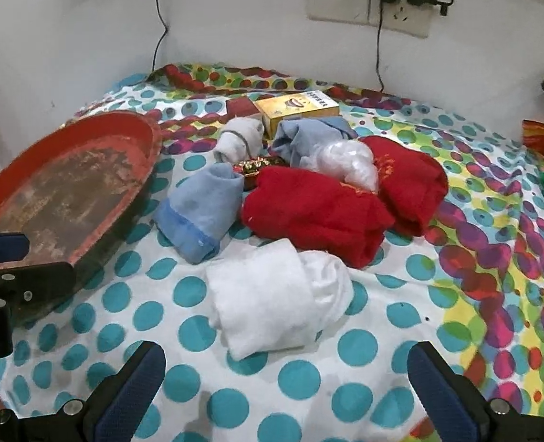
Operator: How far from the camera would you say the surface at <304, 133> is? A rough figure will do.
Robot: 241 mm
Operator: Does the surface at <287, 173> sit beyond the 130 mm mark from the camera? Answer yes or no.
Robot: Yes
Operator: how far is it the surface at <304, 133> to the surface at <230, 115>
A rough figure will do.
Robot: 138 mm
